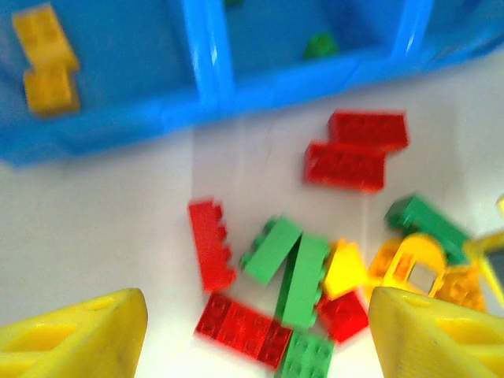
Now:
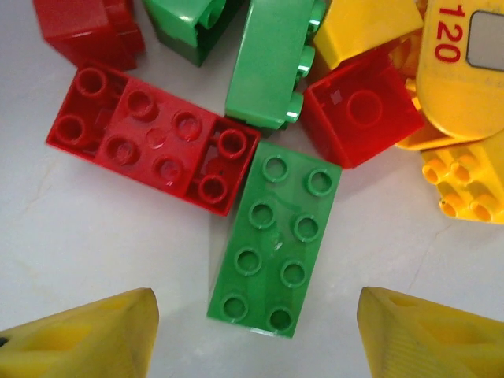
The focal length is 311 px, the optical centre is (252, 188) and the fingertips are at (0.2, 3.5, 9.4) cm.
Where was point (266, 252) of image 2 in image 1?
out of view
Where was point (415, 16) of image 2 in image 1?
[366, 277]
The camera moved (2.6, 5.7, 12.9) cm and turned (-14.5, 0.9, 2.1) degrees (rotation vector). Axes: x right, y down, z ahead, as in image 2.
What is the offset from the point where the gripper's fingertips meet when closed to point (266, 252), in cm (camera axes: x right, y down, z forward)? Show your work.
Match in image 1: out of view, so can't triangulate
Estimated depth ≈ 10.4 cm
Right of the camera = (x − centre x) × depth / focal length = (266 − 252) × 10.4 / 311 = 0.5 cm
Down from the camera = (y − centre y) × depth / focal length = (252 − 188) × 10.4 / 311 = 2.1 cm
From the fingertips = (right, down, depth) − fingertips = (0.5, 2.1, 10.4) − (0.2, 3.5, 9.4) = (0.3, -1.4, 1.0) cm
Would the fingertips close on that exact spot? no
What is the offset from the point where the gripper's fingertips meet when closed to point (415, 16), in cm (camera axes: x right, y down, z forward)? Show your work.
Match in image 1: (366, 277)
Lens distortion: small
Without the rotation = (366, 277) rotated by (14.5, -0.9, -2.1) degrees = (358, 192)
Disparity in y = 192 − 16 = 176 px
Pixels from centre = 192 − 188 = 4 px
Depth = (focal length × move down − pixels from centre × move ahead) / disparity = (311 × 5.7 − 4 × 12.9) / 176 = (1772.7 − 51.6) / 176 = 1721.1 / 176 = 9.8 cm
Right of the camera = (x − centre x) × depth / focal length = (415 − 252) × 9.8 / 311 = 5.1 cm
Down from the camera = (y − centre y) × depth / focal length = (16 − 188) × 9.8 / 311 = -5.4 cm
From the fingertips = (right, down, depth) − fingertips = (5.1, -5.4, 9.8) − (0.2, 3.5, 9.4) = (4.9, -8.9, 0.4) cm
Would the fingertips close on that exact spot? no
